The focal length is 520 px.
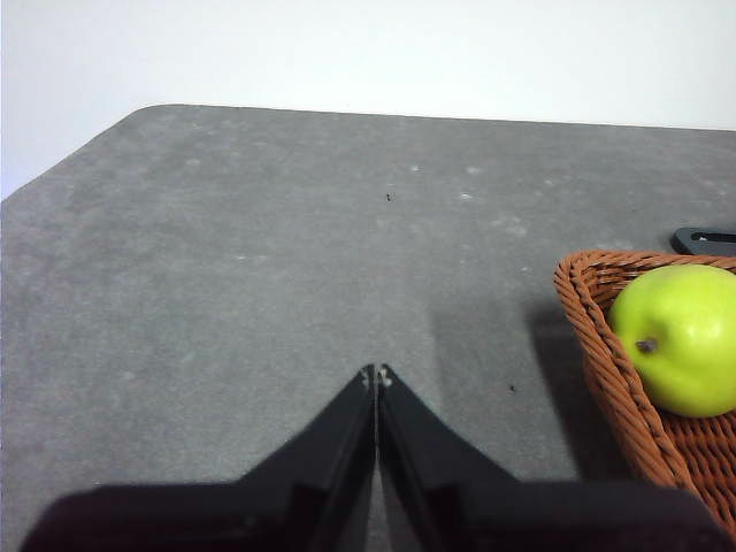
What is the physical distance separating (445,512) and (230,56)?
73.6 centimetres

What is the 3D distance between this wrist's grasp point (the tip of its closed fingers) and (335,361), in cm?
18.2

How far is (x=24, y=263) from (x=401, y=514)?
394 millimetres

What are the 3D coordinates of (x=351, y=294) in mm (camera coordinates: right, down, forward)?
(-18, 13, 370)

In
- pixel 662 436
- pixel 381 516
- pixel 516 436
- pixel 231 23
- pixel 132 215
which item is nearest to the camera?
pixel 662 436

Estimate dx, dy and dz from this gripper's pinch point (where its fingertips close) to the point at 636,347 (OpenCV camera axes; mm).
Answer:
(121, 6, 111)

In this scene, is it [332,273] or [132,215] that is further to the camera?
[132,215]

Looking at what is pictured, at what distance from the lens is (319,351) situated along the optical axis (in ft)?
1.046

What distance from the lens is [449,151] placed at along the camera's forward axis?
0.625 m

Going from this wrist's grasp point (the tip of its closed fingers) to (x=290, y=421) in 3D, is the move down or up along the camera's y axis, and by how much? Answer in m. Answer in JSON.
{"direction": "down", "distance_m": 0.048}

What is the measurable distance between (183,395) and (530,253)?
0.938ft

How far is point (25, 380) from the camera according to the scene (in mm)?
289

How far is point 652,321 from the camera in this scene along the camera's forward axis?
0.240m

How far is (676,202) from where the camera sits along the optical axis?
0.526 meters

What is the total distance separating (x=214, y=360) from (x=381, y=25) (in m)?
0.532

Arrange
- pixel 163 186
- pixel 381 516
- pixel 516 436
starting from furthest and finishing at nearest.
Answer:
pixel 163 186
pixel 516 436
pixel 381 516

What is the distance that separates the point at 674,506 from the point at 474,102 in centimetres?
73.1

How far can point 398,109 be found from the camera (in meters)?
0.732

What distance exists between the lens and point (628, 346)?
9.73 inches

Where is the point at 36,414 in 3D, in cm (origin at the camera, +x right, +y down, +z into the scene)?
(-17.5, 7.1, 26.9)

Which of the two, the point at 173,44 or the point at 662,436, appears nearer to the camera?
the point at 662,436

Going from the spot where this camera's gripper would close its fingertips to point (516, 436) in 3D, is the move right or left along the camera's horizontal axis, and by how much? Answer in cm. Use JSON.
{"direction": "right", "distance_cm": 7.2}

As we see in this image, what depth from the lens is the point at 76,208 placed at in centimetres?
46.0

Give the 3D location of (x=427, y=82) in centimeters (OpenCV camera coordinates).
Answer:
(6.8, -26.5, 71.1)

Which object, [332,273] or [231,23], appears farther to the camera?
[231,23]

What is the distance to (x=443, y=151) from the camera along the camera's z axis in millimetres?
624
